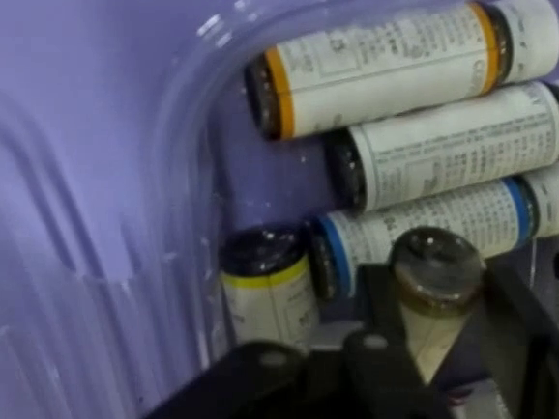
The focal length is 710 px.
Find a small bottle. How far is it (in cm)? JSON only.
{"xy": [337, 78], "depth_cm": 16.7}
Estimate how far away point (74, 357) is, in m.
0.204
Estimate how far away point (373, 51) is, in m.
0.169
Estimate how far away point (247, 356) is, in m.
0.119
